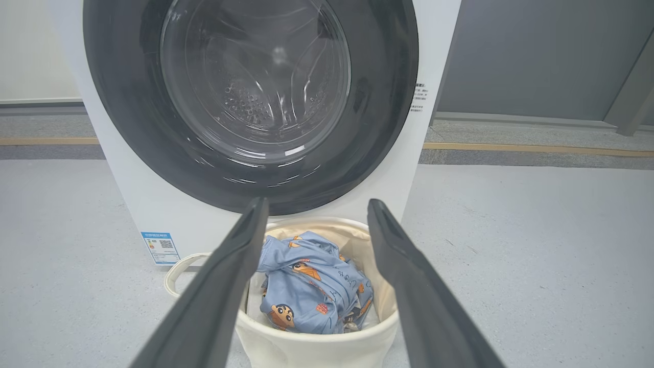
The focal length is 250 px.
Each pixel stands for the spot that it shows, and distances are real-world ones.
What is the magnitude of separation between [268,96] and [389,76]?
223 mm

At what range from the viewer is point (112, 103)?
0.385 meters

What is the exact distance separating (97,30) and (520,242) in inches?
48.62

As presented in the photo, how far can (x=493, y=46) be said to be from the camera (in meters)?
1.406

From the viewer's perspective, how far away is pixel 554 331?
59.9 centimetres

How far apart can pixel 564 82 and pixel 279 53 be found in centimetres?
198.5

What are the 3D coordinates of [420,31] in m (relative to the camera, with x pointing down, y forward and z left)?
(-0.261, 0.386, -0.147)

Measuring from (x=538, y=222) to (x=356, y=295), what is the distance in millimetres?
945

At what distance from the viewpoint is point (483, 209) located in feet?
3.418

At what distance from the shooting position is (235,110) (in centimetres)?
48.4

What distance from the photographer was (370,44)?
0.377 m

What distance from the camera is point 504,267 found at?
30.77 inches

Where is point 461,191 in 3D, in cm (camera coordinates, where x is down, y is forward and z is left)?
(-2.4, 115.2, -62.6)

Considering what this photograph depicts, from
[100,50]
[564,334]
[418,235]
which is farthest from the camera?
[418,235]

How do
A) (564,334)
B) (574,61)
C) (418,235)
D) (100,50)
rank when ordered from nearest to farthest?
1. (100,50)
2. (564,334)
3. (418,235)
4. (574,61)

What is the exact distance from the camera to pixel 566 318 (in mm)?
630

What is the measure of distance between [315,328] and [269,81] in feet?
1.441

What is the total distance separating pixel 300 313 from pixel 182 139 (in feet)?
1.237

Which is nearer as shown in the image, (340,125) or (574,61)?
(340,125)

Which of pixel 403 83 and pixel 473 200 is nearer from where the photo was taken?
pixel 403 83

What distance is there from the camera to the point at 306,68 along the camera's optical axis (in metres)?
0.431

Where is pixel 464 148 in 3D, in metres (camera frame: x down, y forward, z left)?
(-0.254, 1.319, -0.733)
